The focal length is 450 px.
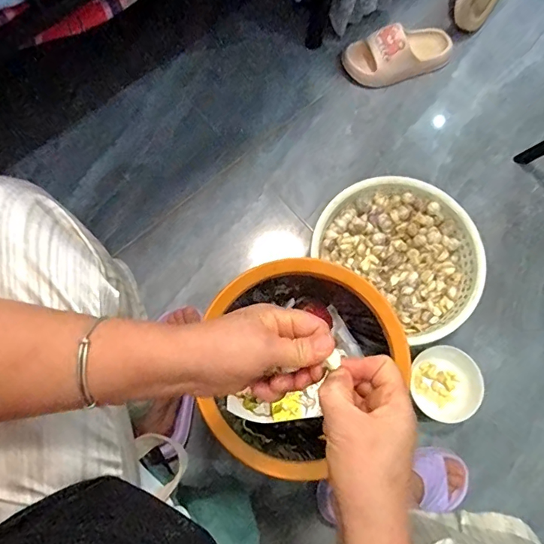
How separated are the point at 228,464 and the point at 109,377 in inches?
20.43

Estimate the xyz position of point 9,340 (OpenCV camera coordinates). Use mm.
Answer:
(-178, 46, 306)

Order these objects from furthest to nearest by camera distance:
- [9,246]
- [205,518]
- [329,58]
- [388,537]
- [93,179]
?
[329,58] → [93,179] → [205,518] → [9,246] → [388,537]

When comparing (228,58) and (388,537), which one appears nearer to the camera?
(388,537)

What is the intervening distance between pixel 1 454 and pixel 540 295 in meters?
0.882

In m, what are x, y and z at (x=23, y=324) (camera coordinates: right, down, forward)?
(-0.174, 0.037, 0.316)

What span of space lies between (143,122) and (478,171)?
2.265 ft

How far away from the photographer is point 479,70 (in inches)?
38.92

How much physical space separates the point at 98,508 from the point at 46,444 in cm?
7.5

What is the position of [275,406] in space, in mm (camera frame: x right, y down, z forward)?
(5, 187, 626)

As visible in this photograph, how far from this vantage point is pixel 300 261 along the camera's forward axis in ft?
1.923

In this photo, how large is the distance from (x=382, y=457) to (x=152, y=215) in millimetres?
700

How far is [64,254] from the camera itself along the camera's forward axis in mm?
398

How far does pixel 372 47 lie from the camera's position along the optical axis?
0.932 meters

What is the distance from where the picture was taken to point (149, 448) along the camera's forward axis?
521 millimetres

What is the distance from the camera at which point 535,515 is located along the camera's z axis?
29.57 inches

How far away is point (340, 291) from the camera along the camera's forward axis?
0.673m

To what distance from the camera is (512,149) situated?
0.931m

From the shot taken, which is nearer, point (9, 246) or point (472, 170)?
point (9, 246)

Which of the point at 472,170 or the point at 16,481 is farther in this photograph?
the point at 472,170

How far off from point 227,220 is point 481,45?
69.6 centimetres

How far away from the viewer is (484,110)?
961 mm

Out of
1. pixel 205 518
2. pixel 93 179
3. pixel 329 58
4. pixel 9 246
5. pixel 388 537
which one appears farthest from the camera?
pixel 329 58
